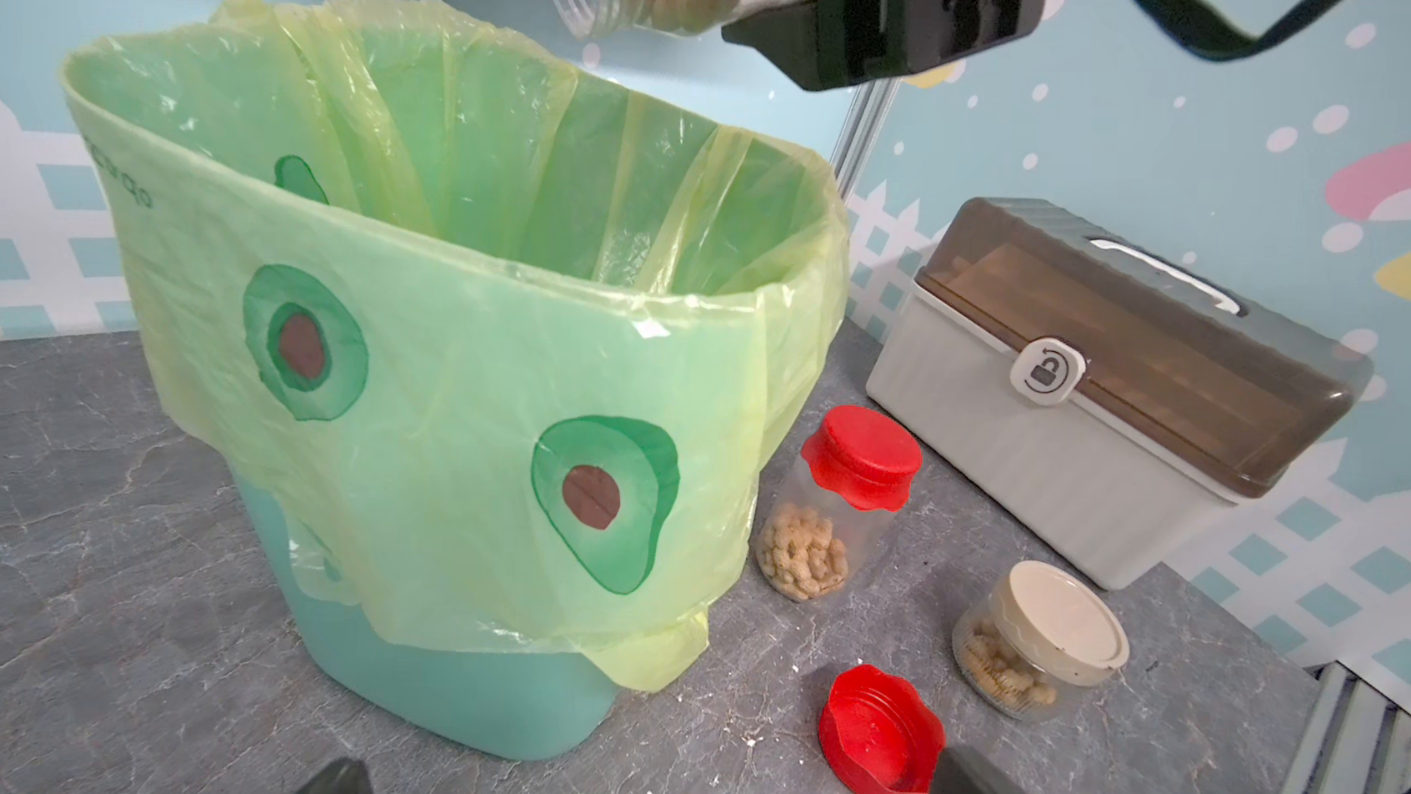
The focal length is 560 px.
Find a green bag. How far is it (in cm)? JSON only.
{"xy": [442, 253], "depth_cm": 11.3}
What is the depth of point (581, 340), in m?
0.118
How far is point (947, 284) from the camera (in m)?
0.562
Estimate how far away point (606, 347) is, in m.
0.118
